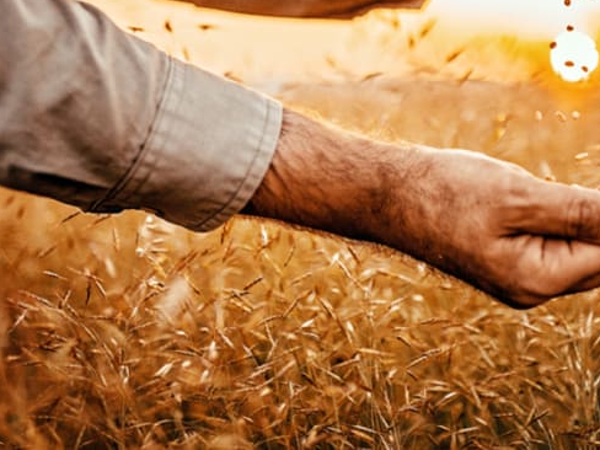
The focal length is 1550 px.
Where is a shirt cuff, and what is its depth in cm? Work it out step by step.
Location: (202, 151)
Endpoints: (153, 210), (248, 90)
Span in pixels = √((248 - 153)² + (210 - 90)²) = 153 px
Physical span ≈ 10.0 cm
Distance from the camera = focal length × physical span / span in pixels = 1550 × 10.0 / 153 = 101.3 cm
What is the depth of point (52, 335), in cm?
136.4
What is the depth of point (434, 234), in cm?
100.4
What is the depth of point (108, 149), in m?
0.978
